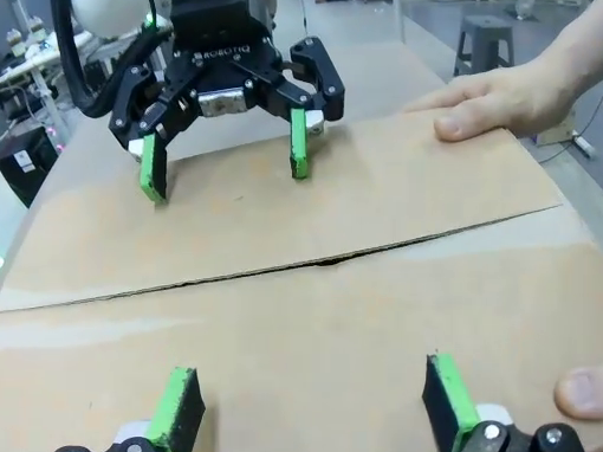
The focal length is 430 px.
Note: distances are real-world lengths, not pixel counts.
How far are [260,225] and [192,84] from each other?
0.112 metres

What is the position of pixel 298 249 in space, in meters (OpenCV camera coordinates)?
(-0.001, 0.011, 0.213)

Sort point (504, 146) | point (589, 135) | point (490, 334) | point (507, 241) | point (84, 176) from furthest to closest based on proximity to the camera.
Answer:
point (589, 135), point (84, 176), point (504, 146), point (507, 241), point (490, 334)

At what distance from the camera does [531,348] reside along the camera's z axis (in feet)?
0.456

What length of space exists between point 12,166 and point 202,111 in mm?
1739

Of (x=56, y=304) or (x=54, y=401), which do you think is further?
(x=56, y=304)

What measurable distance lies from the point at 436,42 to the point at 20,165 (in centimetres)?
273.7

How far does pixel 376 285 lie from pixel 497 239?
2.61 inches

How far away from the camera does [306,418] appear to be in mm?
143

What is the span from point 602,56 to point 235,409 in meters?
0.336

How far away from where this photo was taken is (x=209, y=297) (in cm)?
19.9

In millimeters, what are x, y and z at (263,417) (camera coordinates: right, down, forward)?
(-14, 71, 149)

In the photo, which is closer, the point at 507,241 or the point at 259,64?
the point at 507,241

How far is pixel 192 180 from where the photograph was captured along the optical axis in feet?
0.900

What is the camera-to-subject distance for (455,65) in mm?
2362

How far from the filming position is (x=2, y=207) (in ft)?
1.911

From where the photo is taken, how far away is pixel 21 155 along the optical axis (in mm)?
1512

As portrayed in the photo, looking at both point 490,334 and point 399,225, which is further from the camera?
point 399,225

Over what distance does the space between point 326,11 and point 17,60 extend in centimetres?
284.8

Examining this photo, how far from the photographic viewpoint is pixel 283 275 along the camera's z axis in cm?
20.2

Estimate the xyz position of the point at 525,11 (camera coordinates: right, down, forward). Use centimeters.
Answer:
(219.8, -213.5, 344.9)

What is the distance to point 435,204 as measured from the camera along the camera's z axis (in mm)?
220

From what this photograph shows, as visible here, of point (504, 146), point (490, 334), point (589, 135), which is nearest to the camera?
point (490, 334)
